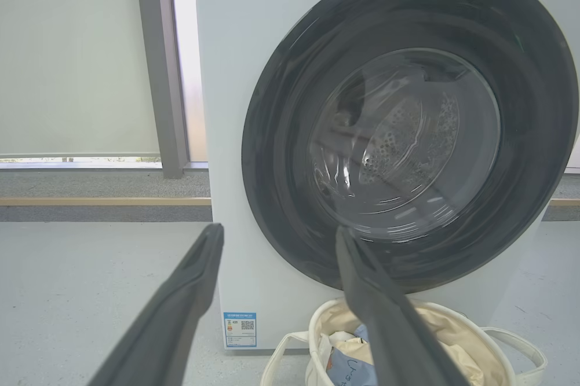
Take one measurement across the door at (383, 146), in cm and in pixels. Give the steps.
True size ~ 46.9 cm
Edge pixels: (242, 146), (571, 146)
Size in pixels = 571 - 242 = 329 px
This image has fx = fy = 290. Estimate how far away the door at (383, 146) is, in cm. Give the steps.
Depth = focal length * true size / size in pixels = 290 * 46.9 / 329 = 41.3 cm
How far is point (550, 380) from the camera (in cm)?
58.4
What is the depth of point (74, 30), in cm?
105.9
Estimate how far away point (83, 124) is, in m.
1.212
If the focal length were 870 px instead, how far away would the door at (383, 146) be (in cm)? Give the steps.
Depth = focal length * true size / size in pixels = 870 * 46.9 / 329 = 124.0 cm
